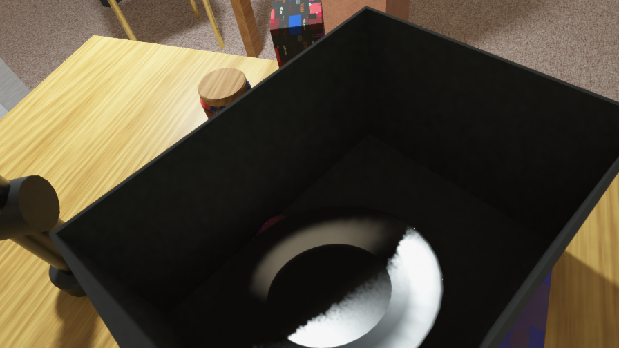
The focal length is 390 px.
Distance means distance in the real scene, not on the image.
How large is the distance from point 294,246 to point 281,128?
14.1 centimetres

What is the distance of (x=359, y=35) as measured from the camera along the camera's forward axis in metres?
0.477

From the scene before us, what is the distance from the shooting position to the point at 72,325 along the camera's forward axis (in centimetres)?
50.8

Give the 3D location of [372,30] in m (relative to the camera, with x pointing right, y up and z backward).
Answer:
(0.076, 0.174, -0.476)

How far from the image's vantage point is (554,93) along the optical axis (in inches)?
14.11

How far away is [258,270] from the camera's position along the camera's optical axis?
1.443 feet

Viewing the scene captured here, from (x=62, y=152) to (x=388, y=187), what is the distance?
579 millimetres

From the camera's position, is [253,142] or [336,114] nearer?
[253,142]

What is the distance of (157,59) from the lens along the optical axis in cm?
84.4

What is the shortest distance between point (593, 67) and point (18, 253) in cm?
200.5

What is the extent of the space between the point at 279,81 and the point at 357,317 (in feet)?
0.822

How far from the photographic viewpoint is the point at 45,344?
498 mm

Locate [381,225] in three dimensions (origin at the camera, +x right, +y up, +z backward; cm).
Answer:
(8.2, -5.9, -44.9)

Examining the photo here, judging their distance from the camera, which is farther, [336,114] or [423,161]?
[423,161]

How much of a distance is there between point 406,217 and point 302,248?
0.160 metres

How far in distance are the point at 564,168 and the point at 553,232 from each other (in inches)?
4.27

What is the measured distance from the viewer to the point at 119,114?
75.0 centimetres

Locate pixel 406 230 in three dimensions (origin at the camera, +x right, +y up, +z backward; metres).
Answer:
(0.106, -0.062, -0.429)

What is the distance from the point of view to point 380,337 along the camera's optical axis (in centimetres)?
34.5

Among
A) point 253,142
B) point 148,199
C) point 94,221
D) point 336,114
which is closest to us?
point 94,221

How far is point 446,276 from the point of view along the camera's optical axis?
477 millimetres

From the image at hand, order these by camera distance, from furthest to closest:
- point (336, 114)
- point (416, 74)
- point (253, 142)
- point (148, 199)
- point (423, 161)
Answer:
point (423, 161) > point (336, 114) > point (416, 74) > point (253, 142) > point (148, 199)
